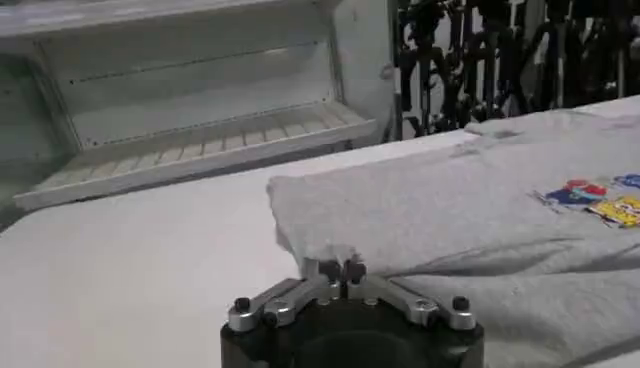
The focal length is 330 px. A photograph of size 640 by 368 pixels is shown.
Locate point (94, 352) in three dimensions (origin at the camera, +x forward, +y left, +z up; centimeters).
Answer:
(23.9, 16.6, -12.0)

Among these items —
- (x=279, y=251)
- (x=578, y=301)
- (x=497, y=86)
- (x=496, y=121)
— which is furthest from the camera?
(x=497, y=86)

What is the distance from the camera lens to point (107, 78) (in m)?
1.05

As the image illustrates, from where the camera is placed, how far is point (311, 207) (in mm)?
393

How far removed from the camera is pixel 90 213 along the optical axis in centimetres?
46.9

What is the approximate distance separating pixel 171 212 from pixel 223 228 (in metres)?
0.10

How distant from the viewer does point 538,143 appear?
473mm

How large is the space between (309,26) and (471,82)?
58.4 centimetres

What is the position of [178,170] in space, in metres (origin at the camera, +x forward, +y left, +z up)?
(0.841, 0.364, 0.046)

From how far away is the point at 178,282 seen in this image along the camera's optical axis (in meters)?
0.30

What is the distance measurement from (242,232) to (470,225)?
23.5 centimetres

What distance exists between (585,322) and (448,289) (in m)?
0.08

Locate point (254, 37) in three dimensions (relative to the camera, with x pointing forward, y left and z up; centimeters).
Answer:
(111.1, 22.4, 51.1)

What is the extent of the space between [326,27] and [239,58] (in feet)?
1.05

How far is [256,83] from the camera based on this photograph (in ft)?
3.82

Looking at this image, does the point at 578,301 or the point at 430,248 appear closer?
the point at 578,301

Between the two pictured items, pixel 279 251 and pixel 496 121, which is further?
pixel 496 121

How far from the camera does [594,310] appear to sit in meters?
0.21

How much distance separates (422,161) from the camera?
0.47 meters

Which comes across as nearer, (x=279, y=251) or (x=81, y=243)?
(x=279, y=251)

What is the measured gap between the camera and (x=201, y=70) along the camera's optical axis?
1105 mm

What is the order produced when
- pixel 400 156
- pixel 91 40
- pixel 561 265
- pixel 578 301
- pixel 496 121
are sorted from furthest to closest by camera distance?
pixel 91 40 → pixel 496 121 → pixel 400 156 → pixel 561 265 → pixel 578 301

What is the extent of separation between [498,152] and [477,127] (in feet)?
0.39
